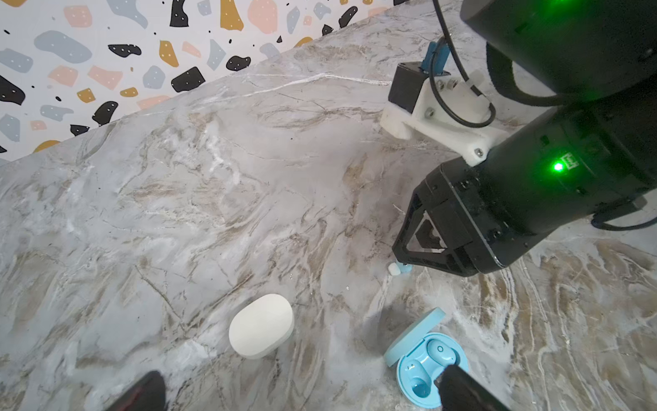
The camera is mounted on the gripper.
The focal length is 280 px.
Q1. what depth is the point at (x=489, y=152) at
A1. Around 18.9 centimetres.

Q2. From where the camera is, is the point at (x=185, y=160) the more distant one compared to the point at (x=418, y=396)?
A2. Yep

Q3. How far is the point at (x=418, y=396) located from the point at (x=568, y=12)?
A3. Just about 22.2 centimetres.

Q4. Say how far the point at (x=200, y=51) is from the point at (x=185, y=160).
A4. Approximately 22.0 centimetres.

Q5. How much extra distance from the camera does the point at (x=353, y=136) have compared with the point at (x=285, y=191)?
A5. The point at (x=353, y=136) sits 5.7 centimetres further back.

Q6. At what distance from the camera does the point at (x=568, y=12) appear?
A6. About 9.5 centimetres.

